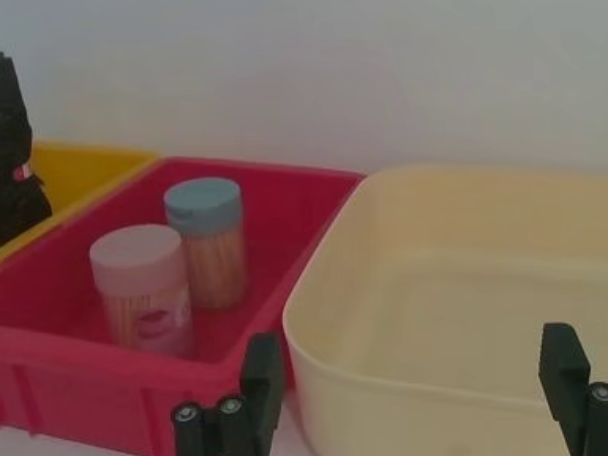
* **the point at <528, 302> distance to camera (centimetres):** 42.4
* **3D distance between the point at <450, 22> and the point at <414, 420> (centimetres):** 32.1
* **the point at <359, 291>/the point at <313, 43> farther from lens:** point at <313, 43>
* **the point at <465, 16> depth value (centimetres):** 45.6
